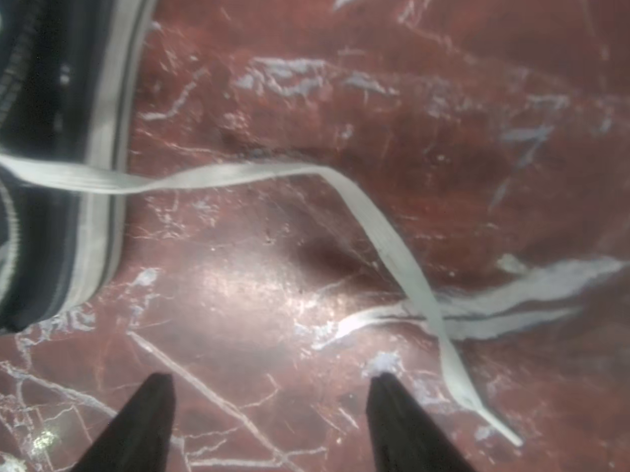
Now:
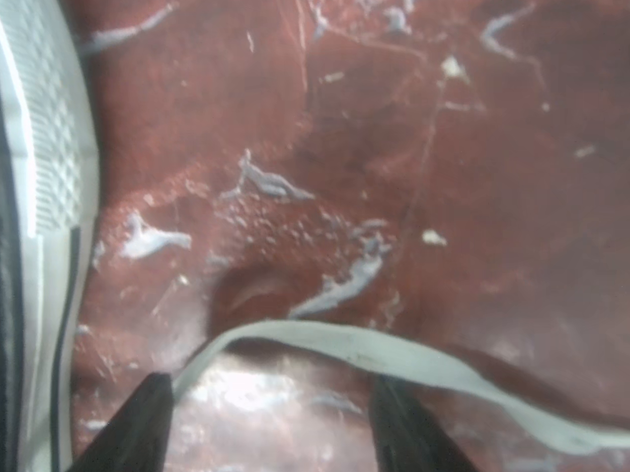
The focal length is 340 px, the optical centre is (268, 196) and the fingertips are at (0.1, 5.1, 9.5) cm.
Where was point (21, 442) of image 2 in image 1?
[95, 98]
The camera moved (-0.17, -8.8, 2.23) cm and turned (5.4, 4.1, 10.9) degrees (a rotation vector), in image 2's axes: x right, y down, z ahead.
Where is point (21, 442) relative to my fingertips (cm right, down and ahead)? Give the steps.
Match in image 1: (95, 98)
Lens distortion: small, but non-square pixels can throw off triangulation
Estimated depth: about 10.7 cm
Right of the camera: about -7.8 cm
Down from the camera: about 7.2 cm
From the fingertips = (right, down, depth) - fingertips = (-7.8, 7.2, 10.7) - (0.1, 5.1, 9.5) = (-7.9, 2.1, 1.2) cm
If I closed now, would that point be between the fingertips? no
